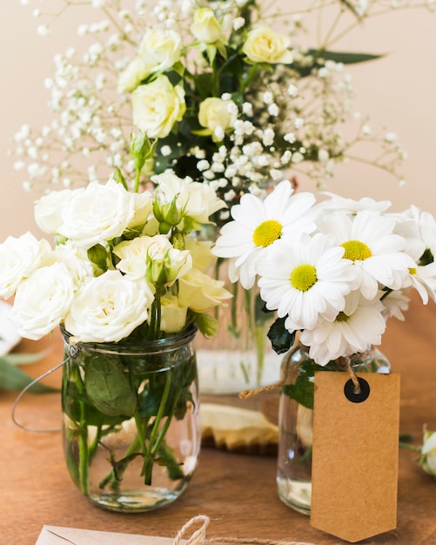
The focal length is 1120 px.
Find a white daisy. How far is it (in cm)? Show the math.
Position in the image: (262, 228)
Endpoints: (221, 257), (307, 192)
Span in the image = √((307 - 221)² + (257 - 192)²) = 108 px
Physical span ≈ 6.3 cm
Distance = focal length · physical span / span in the image = 1120 · 6.3 / 108 = 65.3 cm
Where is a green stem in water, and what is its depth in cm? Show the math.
Position in the image: (155, 432)
Endpoints: (144, 482), (170, 370)
Span in the image = √((170 - 144)² + (482 - 370)²) = 115 px
Physical span ≈ 7.0 cm
Distance = focal length · physical span / span in the image = 1120 · 7.0 / 115 = 68.2 cm
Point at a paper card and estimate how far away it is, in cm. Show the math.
Position in the image: (354, 455)
Endpoints: (352, 541), (358, 373)
Span in the image = √((358 - 352)² + (541 - 373)²) = 168 px
Physical span ≈ 9.9 cm
Distance = focal length · physical span / span in the image = 1120 · 9.9 / 168 = 66.0 cm
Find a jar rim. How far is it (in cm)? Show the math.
Position in the image: (136, 344)
Endpoints: (68, 344), (193, 337)
Span in the image = √((193 - 68)² + (344 - 337)²) = 125 px
Physical span ≈ 7.3 cm
Distance = focal length · physical span / span in the image = 1120 · 7.3 / 125 = 65.4 cm
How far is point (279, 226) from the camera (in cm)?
65.4
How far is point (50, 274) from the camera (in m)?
0.627
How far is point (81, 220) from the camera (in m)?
0.624
